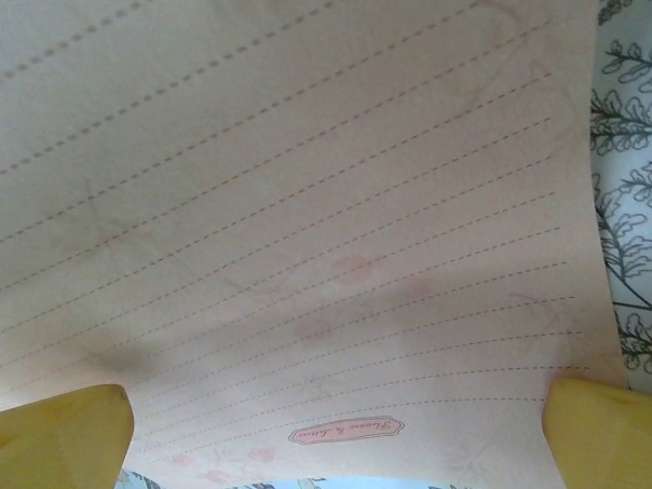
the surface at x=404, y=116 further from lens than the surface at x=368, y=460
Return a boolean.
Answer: False
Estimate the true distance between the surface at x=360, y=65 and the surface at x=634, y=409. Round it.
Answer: 8 centimetres.
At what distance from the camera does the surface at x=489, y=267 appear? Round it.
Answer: 9 centimetres.
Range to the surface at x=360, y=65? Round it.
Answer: 8 centimetres.
